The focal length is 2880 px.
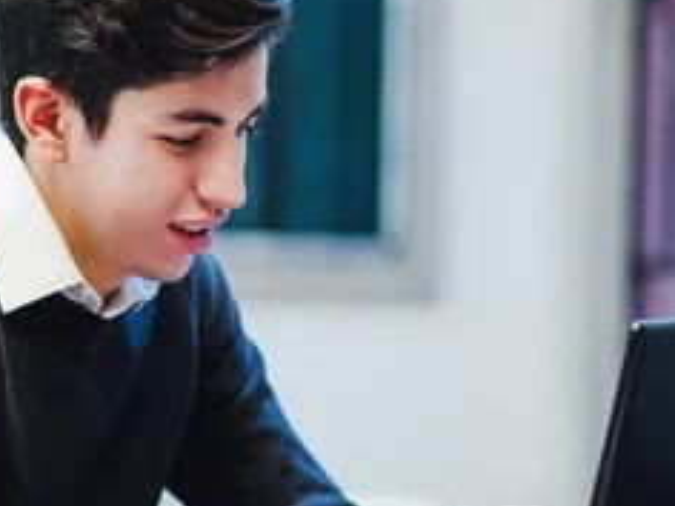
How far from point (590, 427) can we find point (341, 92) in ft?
4.39

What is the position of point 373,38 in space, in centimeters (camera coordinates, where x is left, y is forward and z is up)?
(-11, 921, 68)

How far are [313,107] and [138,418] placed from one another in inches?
258

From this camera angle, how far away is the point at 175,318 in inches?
106

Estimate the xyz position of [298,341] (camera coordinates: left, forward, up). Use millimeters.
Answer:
(120, 8934, -275)

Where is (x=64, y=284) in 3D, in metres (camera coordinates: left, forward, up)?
(0.23, 2.45, -0.03)

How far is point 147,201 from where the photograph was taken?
95.1 inches

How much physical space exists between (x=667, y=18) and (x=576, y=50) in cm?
30

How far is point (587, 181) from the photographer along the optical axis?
932 centimetres

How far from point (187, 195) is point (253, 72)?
0.12 metres

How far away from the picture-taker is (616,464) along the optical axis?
215cm

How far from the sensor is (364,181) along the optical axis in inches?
363

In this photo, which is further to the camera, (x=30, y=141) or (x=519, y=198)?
(x=519, y=198)

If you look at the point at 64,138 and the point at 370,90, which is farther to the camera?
the point at 370,90

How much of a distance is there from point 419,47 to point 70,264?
676 cm

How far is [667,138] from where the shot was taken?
9338 mm

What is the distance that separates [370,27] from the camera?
30.2 ft

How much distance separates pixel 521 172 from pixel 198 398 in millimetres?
6602

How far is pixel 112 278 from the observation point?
252 centimetres

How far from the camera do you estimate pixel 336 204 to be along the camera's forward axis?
9166mm

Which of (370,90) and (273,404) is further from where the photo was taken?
(370,90)
